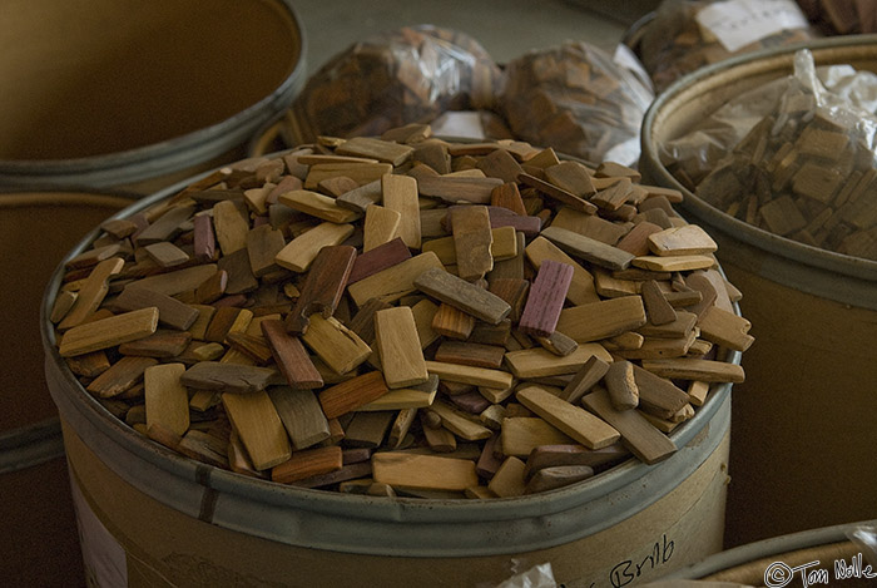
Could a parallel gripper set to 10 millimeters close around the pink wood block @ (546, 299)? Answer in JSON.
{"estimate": false}
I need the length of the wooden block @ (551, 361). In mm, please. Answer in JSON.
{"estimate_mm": 66}
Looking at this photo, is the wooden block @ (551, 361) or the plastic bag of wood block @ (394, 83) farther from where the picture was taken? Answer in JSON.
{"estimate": "plastic bag of wood block"}
